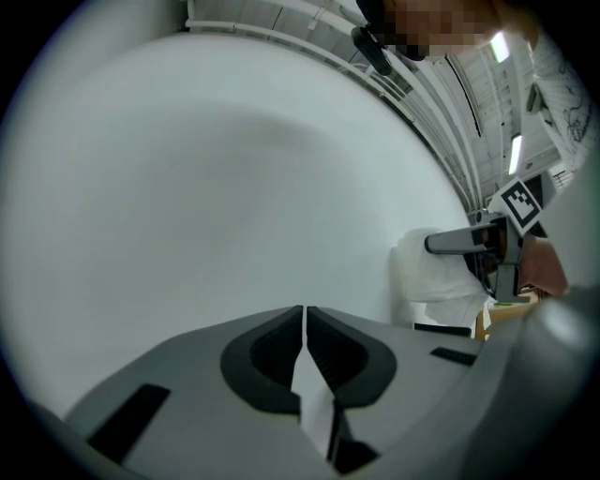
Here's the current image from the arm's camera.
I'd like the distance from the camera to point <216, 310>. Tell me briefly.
Approximately 103 mm.

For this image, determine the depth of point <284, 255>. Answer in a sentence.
The depth is 142 mm.

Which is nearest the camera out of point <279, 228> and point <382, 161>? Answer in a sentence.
It's point <279, 228>.

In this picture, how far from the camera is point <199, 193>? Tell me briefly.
120 mm or so.

